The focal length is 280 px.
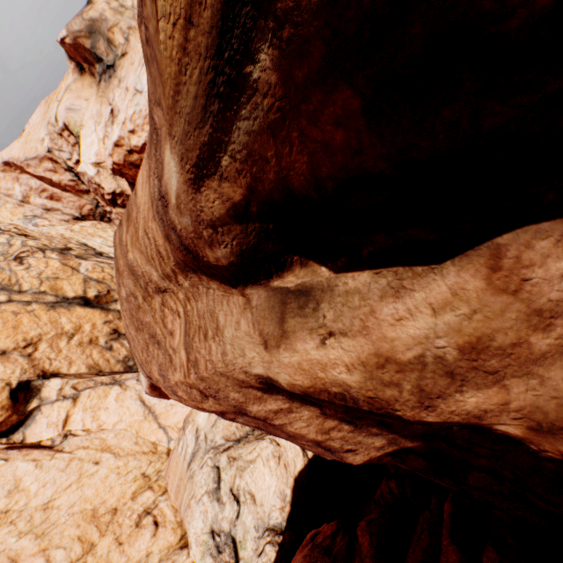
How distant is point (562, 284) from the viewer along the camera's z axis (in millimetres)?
2314

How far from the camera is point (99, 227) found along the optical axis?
121 ft

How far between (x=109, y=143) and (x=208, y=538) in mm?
27066

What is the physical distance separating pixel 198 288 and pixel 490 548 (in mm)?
9497

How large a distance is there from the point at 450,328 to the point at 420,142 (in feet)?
5.42

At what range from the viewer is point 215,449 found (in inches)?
574

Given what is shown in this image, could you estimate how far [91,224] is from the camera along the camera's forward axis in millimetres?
36531

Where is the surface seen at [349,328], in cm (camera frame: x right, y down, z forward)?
(77, 53, 318)

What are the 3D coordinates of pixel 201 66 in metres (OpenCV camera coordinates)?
(-0.69, -1.85, 2.42)

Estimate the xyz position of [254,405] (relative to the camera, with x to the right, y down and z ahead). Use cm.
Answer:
(-50, 231, 521)

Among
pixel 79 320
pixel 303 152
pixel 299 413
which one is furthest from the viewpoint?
pixel 79 320

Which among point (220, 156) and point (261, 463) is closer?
point (220, 156)

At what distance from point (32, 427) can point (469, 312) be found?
2567cm

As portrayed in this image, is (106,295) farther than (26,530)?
Yes

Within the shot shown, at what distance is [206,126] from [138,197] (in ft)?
10.7

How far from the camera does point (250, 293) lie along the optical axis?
4.03 m

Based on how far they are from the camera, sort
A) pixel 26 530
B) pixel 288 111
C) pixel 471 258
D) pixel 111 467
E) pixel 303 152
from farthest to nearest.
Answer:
1. pixel 111 467
2. pixel 26 530
3. pixel 471 258
4. pixel 303 152
5. pixel 288 111

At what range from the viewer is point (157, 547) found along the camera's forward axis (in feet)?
45.1

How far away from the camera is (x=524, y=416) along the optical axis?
2.69 m

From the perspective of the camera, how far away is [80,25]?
26984 millimetres

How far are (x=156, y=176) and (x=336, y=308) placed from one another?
3458 millimetres

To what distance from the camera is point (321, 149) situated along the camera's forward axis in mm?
2180

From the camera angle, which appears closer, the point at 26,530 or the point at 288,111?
the point at 288,111
